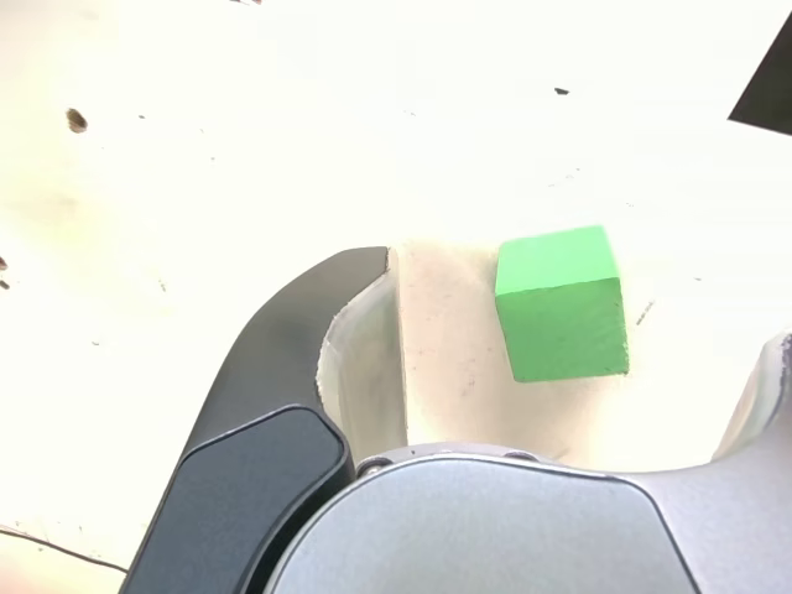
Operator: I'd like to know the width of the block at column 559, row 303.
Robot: Somewhere near 3.9 centimetres.
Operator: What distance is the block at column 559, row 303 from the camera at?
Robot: The camera is 15.7 centimetres from the block at column 559, row 303.
